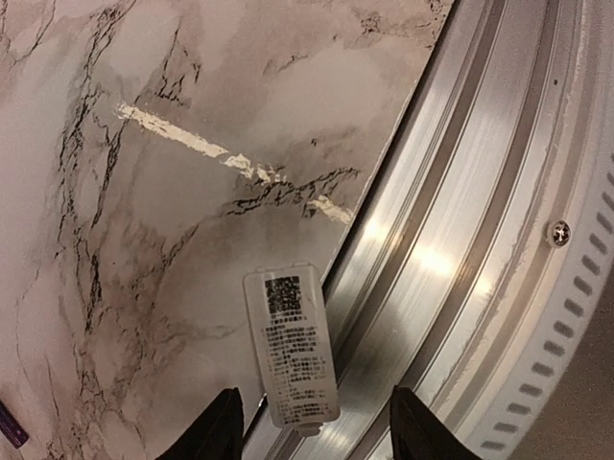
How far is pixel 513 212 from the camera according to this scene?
0.105 m

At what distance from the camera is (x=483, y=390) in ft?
0.362

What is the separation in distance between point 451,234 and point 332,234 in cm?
4.2

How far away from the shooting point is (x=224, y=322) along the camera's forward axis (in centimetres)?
10.1

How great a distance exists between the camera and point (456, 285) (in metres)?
0.106

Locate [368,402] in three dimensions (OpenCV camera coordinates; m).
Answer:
(0.021, 0.061, 0.108)

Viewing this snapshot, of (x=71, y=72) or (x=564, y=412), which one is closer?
(x=71, y=72)

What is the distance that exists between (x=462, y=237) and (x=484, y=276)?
1.8cm

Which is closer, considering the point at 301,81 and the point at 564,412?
the point at 301,81

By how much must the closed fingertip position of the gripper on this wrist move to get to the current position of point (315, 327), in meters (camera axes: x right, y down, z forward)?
(0.000, -0.024, 0.008)

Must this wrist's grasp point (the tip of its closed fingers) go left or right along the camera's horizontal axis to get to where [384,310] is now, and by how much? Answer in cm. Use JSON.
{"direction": "right", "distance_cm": 2.3}

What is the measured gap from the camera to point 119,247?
9.7cm

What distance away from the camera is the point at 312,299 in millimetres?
101

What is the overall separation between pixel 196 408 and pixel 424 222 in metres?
0.106

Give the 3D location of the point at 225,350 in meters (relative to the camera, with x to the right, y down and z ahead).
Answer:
(-0.029, 0.038, 0.102)

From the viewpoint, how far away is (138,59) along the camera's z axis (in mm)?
91

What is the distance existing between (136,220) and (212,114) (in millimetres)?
43

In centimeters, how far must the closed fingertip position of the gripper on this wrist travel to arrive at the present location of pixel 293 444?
3.2

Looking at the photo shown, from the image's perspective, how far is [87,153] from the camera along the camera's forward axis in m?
0.093

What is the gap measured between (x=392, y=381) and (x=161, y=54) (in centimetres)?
14.3

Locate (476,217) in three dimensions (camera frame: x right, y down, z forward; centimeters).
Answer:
(5.8, -0.7, 10.4)

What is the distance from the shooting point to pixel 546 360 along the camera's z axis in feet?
0.366

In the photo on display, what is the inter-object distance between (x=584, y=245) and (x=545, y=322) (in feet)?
0.128

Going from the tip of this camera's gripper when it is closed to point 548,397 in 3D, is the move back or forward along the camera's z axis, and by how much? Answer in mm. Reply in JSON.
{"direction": "forward", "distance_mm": 21}
